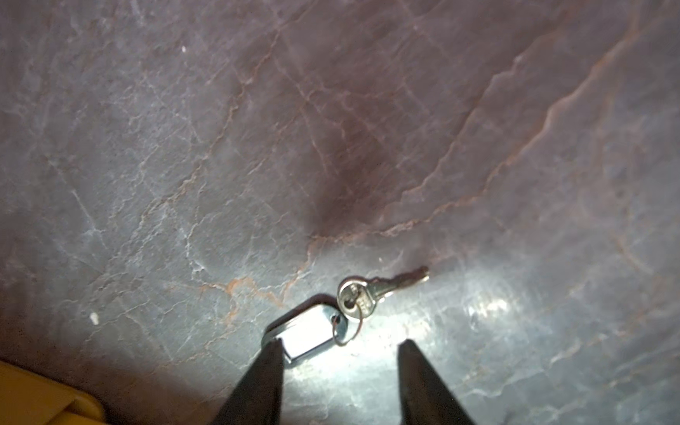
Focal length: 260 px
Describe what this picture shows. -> A small metal key on a ring with a tag lies on a veined, marble-like surface, with two dark gripper fingers at the bottom edge and a yellow object in the lower left corner.
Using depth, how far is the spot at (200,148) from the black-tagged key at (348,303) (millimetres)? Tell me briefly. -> Estimated: 93mm.
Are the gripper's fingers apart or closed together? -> The gripper's fingers are apart.
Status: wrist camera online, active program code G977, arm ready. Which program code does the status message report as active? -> G977
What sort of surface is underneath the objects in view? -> A veined, marble-like surface
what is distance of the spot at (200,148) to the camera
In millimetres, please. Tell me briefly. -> Depth: 116mm.
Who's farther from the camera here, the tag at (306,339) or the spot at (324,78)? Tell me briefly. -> The tag at (306,339).
